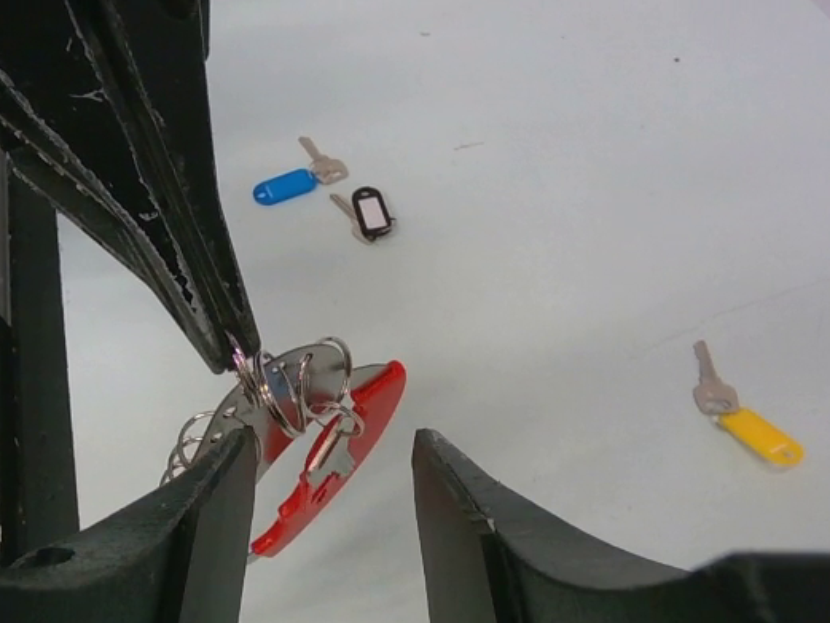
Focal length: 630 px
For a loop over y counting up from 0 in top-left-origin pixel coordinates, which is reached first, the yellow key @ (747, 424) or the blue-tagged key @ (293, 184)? the blue-tagged key
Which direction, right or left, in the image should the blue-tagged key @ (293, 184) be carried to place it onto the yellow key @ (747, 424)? right
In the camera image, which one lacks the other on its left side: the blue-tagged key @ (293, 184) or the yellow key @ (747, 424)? the blue-tagged key
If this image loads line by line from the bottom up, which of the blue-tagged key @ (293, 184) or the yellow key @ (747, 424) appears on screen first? the yellow key
